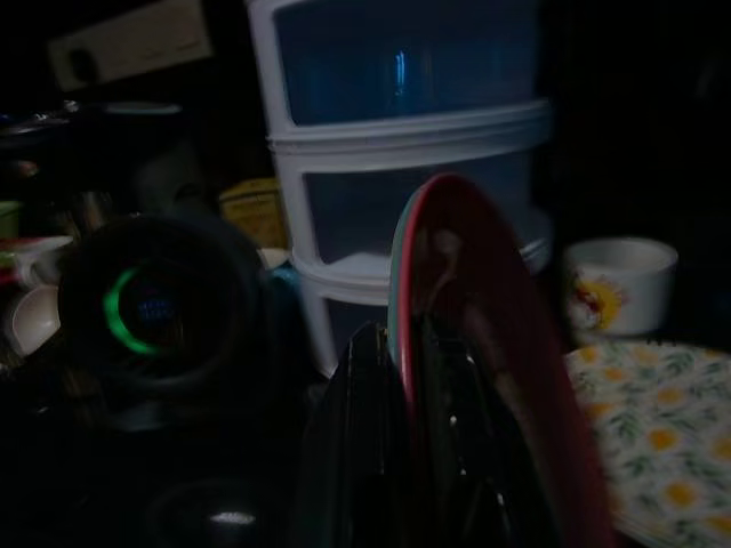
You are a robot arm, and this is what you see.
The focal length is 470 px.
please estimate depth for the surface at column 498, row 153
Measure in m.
0.348
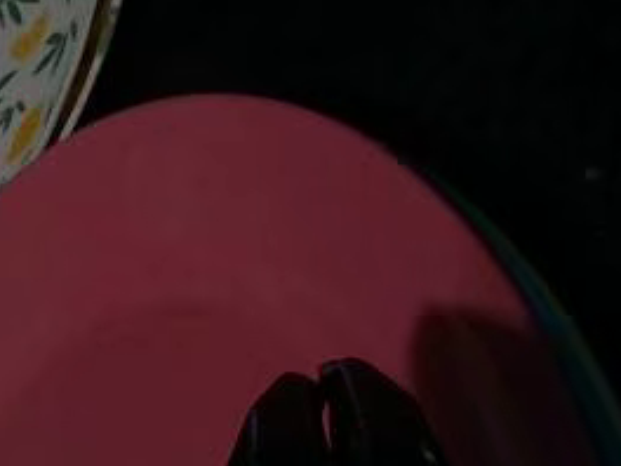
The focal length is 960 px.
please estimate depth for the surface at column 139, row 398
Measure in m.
0.188
